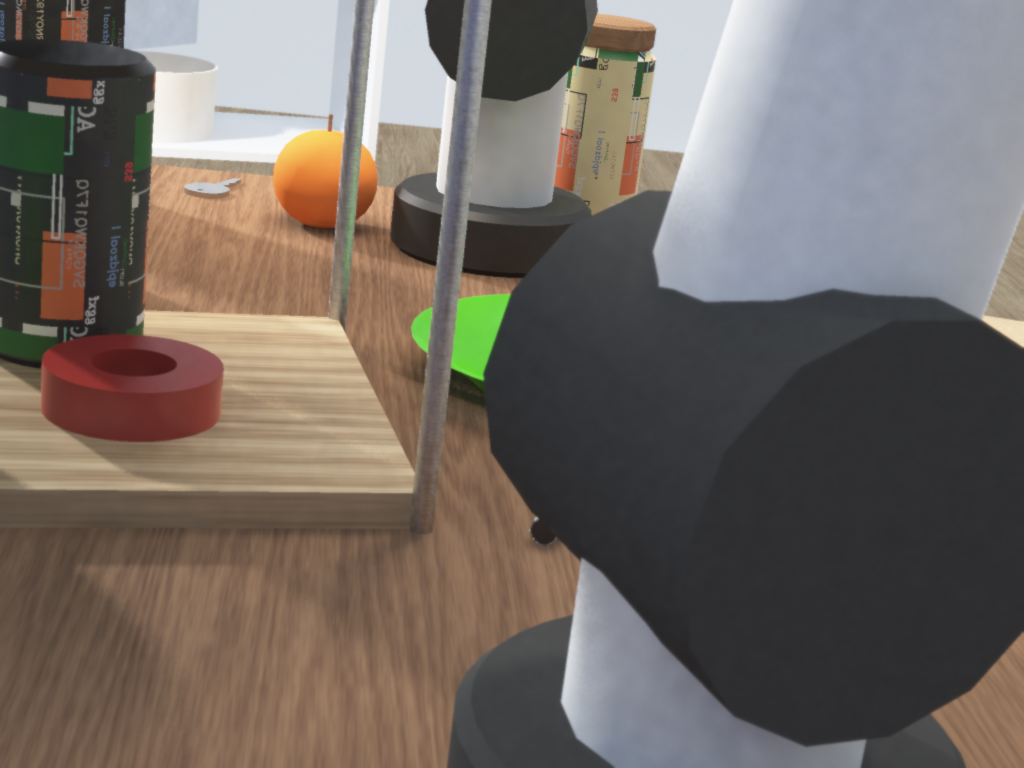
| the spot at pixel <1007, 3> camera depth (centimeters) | 34.7 |
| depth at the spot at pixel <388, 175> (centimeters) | 458.2 |
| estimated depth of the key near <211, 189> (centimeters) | 104.7 |
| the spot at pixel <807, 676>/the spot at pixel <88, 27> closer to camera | spot at pixel <807, 676> |
